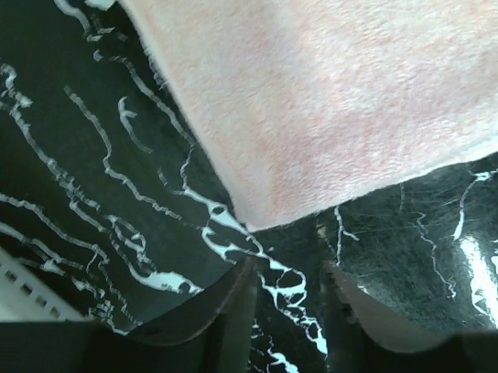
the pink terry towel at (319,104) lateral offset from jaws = 1.2 cm to the right
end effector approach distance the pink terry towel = 5.0 cm
